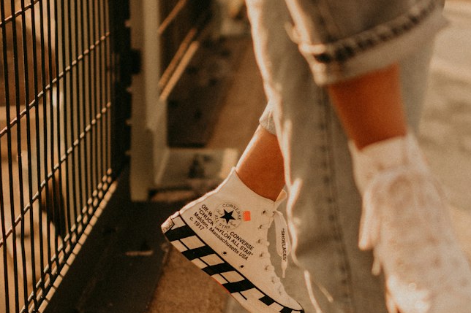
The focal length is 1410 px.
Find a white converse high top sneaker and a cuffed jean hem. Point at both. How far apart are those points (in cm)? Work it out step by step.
White converse high top sneaker: at (422, 258), depth ≈ 139.9 cm
Cuffed jean hem: at (374, 45), depth ≈ 133.9 cm
Gap in the image plane ≈ 21.3 cm
Depth gap = 139.9 - 133.9 = 6.0 cm
Distance = √(gap in the image plane² + depth gap²) = √(21.3² + 6.0²) = 22.1 cm
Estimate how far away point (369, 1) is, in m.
1.335
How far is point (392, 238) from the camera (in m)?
1.400
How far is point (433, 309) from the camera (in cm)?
138.3
